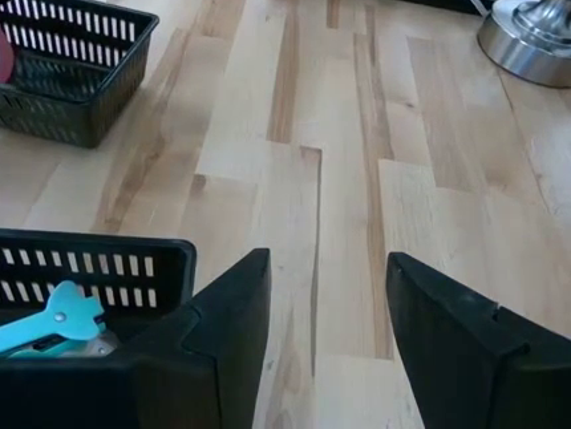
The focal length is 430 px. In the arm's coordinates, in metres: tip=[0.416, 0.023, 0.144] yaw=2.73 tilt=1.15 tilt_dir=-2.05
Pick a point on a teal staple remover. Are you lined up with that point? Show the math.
Teal staple remover: at (48, 326)
Going straight down, the gripper lands: below the picture
Offset right in the picture ~ -0.103 m
Offset up in the picture ~ 0.026 m
Picture right, in the arm's axes = (cos(yaw), sin(yaw)) = (cos(2.73), sin(2.73)) = (-0.916, 0.400)
Picture up, in the arm's axes = (-sin(yaw), cos(yaw)) = (-0.400, -0.916)
Move = offset right * picture right + offset up * picture up = -0.103 * (-0.916, 0.400) + 0.026 * (-0.400, -0.916) = (0.084, -0.065) m
Goal = tip + move = (0.416, 0.023) + (0.084, -0.065) = (0.500, -0.042) m
Length of the move = sqrt(0.084**2 + (-0.065)**2) = 0.106 m
Lined up (within 0.02 m)? 0.106 >= 0.02, so no
